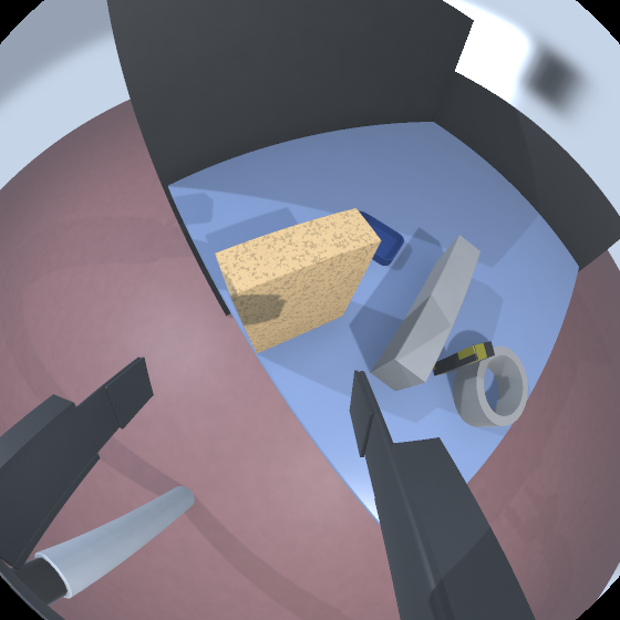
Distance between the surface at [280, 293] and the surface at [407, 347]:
126 mm
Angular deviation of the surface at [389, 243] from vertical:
89 deg
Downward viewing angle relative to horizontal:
66 deg
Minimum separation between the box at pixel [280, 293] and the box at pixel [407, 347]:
65 mm
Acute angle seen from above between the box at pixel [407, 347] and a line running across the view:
52 deg
